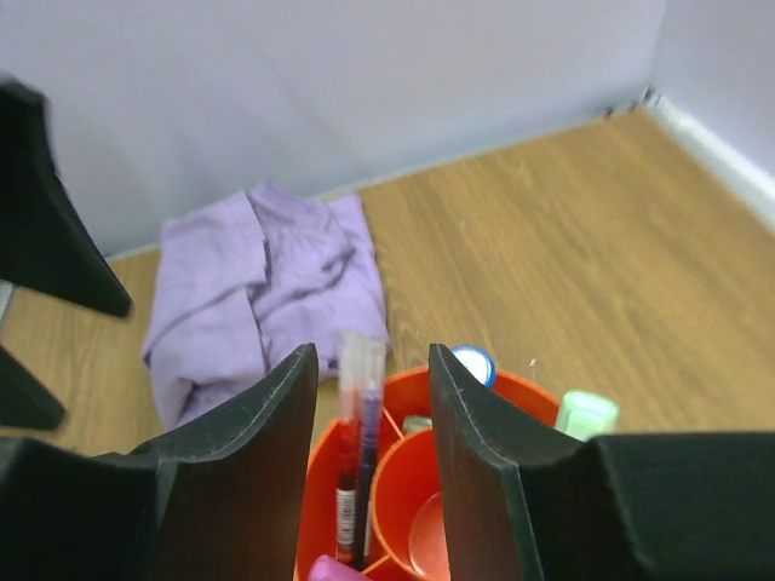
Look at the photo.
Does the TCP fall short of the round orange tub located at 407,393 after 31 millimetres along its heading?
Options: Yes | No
Yes

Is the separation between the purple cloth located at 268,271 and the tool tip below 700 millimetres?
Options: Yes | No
Yes

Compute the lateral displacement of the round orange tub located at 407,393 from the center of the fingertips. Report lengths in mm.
16 millimetres right

